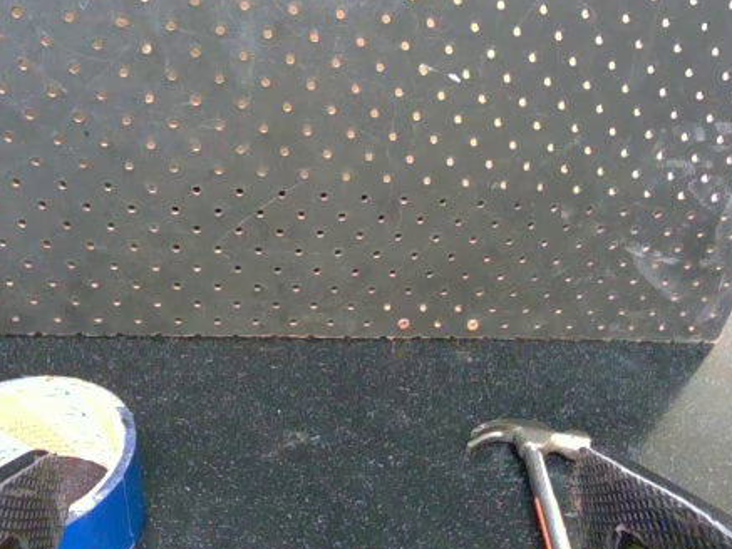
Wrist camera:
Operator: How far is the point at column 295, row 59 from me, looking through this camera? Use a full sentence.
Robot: In camera coordinates, the point at column 295, row 59 has a depth of 0.301 meters.
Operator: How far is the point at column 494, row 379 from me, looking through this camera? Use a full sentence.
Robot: In camera coordinates, the point at column 494, row 379 has a depth of 0.366 meters.
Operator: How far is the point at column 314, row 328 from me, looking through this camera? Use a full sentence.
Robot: In camera coordinates, the point at column 314, row 328 has a depth of 0.373 meters.
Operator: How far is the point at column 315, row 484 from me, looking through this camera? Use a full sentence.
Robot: In camera coordinates, the point at column 315, row 484 has a depth of 0.271 meters.
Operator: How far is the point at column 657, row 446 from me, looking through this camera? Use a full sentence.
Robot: In camera coordinates, the point at column 657, row 446 has a depth of 0.333 meters.
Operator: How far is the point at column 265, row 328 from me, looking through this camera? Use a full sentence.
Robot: In camera coordinates, the point at column 265, row 328 has a depth of 0.367 meters.
